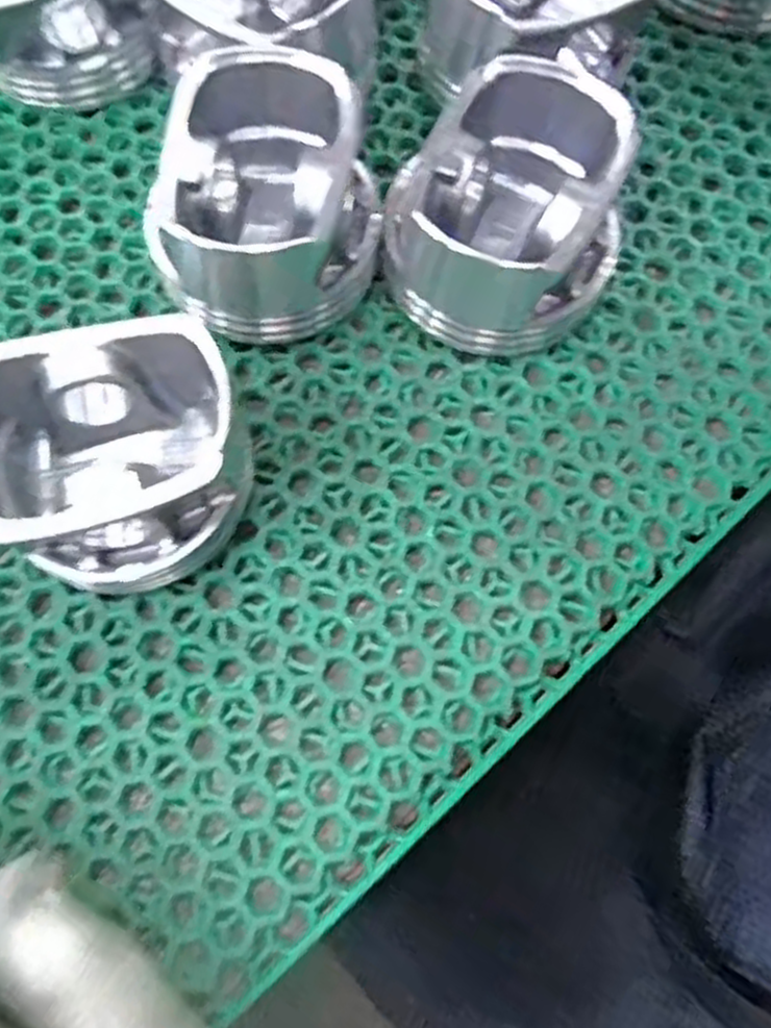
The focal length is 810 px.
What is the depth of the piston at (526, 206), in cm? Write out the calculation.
Edge pixels: (509, 54), (509, 357)
True size ≈ 9.6 cm
Size in the image = 357 - 54 = 303 px
Distance = focal length × true size / size in the image = 810 × 9.6 / 303 = 25.7 cm
